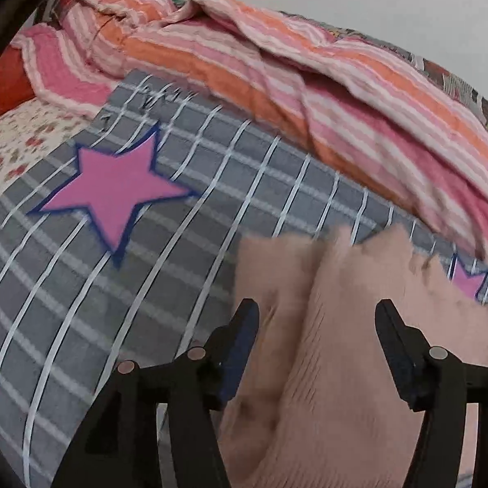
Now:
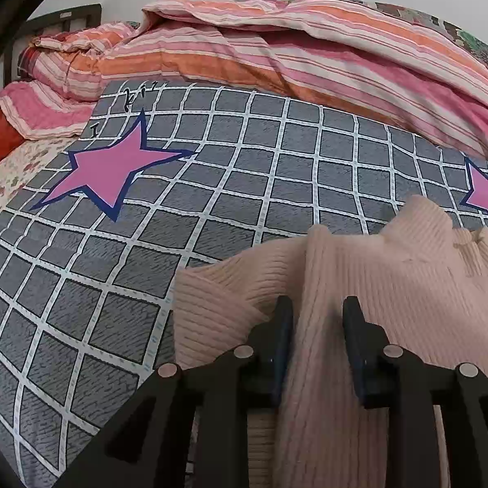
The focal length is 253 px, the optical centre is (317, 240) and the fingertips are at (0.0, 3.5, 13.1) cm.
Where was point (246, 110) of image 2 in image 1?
[263, 162]
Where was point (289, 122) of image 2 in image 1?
[301, 190]
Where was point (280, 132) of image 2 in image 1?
[290, 198]
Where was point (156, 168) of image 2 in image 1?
[162, 208]
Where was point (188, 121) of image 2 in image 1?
[202, 154]
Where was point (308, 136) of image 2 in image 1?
[315, 209]
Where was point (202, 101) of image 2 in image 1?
[222, 134]
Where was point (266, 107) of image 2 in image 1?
[283, 165]
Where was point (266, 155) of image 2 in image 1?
[271, 221]
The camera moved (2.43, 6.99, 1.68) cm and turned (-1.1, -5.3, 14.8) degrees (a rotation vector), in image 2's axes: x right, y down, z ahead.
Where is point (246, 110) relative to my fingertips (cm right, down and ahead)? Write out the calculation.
Match in image 1: (263, 162)
Lens distortion: too large to triangulate
Depth ~ 25.1 cm
Right of the camera ~ -8.1 cm
Down from the camera ~ -14.7 cm
From the fingertips = (right, down, depth) - fingertips = (-8.1, -14.7, 25.1) - (0.0, 3.5, 13.1) = (-8.1, -18.2, 12.0) cm
Is that point where the fingertips would close? no
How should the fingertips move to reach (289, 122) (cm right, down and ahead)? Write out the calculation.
Match in image 1: (301, 190)
Lens distortion: too large to triangulate
Depth ~ 25.8 cm
Right of the camera ~ -3.1 cm
Down from the camera ~ -13.0 cm
From the fingertips = (right, down, depth) - fingertips = (-3.1, -13.0, 25.8) - (0.0, 3.5, 13.1) = (-3.1, -16.5, 12.7) cm
Is that point where the fingertips would close? no
